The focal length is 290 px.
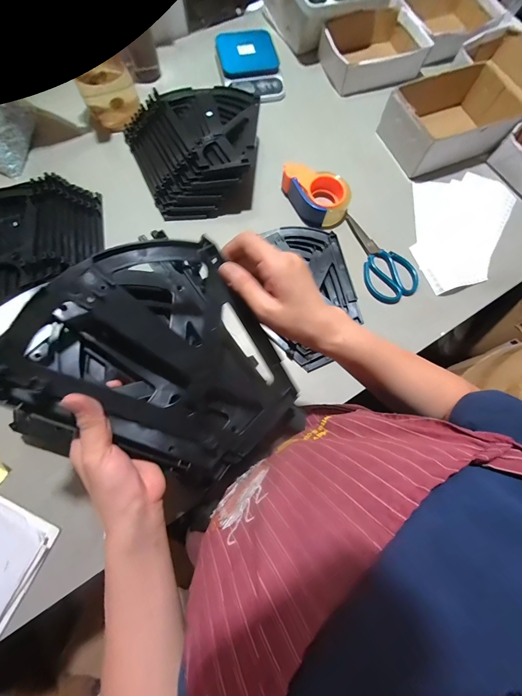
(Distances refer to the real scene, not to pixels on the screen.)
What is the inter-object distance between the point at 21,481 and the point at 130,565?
0.345 metres

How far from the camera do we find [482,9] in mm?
840

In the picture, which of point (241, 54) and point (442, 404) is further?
point (241, 54)

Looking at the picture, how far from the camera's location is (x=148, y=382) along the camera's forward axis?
0.310 meters

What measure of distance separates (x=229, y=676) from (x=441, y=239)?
28.71 inches

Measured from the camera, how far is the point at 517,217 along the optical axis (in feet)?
2.164

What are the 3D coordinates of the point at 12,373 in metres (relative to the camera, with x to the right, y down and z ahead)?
(-0.213, 0.022, 0.245)

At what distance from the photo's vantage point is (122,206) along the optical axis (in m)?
0.648

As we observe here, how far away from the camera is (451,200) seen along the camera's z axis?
2.102 feet

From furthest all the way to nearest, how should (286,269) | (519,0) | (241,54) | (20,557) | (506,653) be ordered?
(519,0), (241,54), (20,557), (286,269), (506,653)

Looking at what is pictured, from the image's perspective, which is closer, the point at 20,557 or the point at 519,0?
the point at 20,557

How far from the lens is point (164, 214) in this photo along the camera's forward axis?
603mm

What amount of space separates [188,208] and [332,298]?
0.350 metres

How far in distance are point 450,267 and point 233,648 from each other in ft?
2.190

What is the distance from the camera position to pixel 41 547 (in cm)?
42.9

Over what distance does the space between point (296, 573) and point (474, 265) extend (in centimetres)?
65.8

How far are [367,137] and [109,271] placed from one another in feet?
2.461

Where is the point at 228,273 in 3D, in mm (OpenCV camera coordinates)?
(-32, -75, 290)

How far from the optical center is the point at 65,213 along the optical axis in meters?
0.555

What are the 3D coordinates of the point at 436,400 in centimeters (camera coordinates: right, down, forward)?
(19.6, 5.8, 32.0)

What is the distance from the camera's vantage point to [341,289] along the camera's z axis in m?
0.539

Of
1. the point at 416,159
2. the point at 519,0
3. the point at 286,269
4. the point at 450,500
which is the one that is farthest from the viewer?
the point at 519,0

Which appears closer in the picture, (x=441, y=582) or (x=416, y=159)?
(x=441, y=582)
